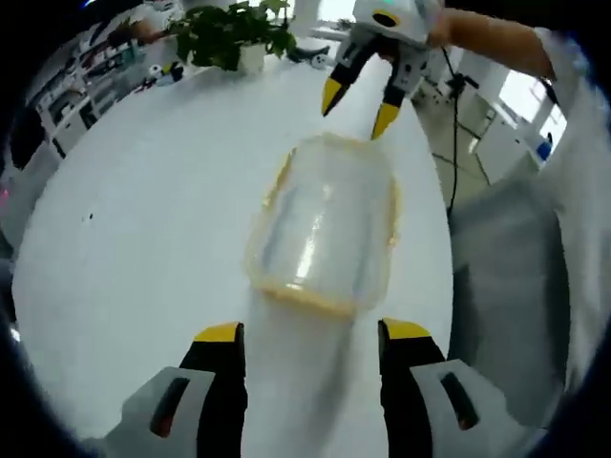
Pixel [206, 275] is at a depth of 0.193 metres.
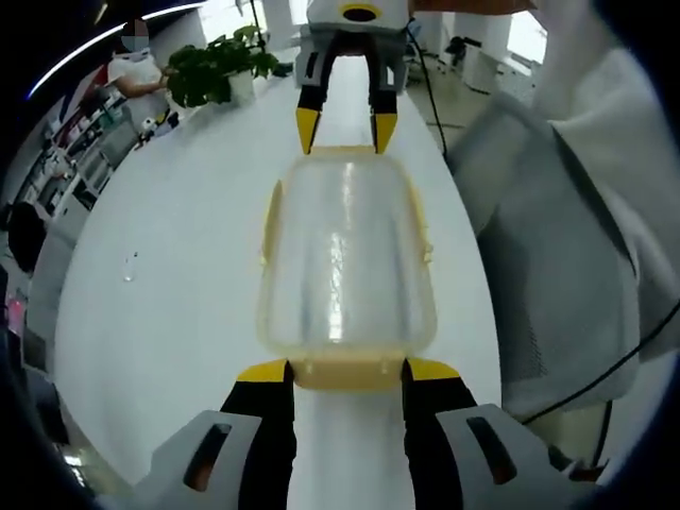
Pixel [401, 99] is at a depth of 0.491 metres.
